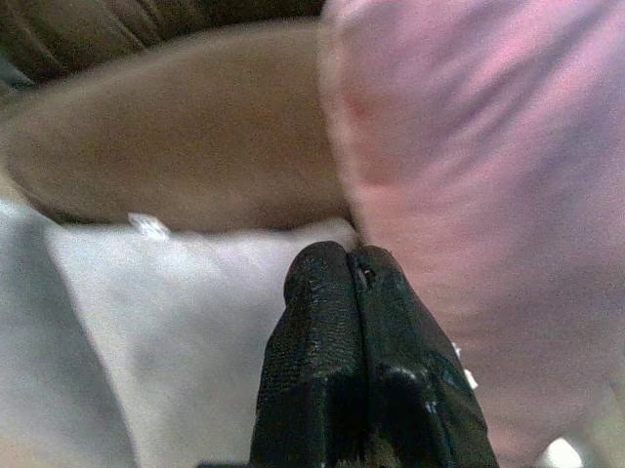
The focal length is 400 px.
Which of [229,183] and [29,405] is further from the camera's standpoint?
[29,405]

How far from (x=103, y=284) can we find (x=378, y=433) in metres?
0.304

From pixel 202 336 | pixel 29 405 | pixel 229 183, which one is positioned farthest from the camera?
pixel 29 405

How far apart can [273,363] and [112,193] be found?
37.2cm

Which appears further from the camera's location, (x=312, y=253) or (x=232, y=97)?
(x=232, y=97)

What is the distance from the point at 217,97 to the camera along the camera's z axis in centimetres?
40.6

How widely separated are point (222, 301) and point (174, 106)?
0.752 ft

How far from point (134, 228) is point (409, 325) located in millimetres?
303

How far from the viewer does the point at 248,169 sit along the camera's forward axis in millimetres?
351

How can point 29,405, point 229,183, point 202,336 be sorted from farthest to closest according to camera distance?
point 29,405, point 229,183, point 202,336

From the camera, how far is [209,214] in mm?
357

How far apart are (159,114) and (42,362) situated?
0.928ft

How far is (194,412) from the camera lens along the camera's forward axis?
31.3 cm

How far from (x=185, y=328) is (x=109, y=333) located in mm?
73

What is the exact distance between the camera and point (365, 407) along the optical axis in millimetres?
60

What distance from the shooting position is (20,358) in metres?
0.403

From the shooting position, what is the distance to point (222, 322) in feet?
0.939

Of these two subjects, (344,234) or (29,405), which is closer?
(344,234)

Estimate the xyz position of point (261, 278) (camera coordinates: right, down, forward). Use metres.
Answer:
(-0.038, 0.032, 0.284)

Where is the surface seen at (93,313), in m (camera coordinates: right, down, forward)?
(-0.178, 0.064, 0.319)

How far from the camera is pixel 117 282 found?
0.992 ft

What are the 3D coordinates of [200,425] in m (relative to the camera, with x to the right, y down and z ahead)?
(-0.091, 0.154, 0.317)

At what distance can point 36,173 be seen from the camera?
420mm
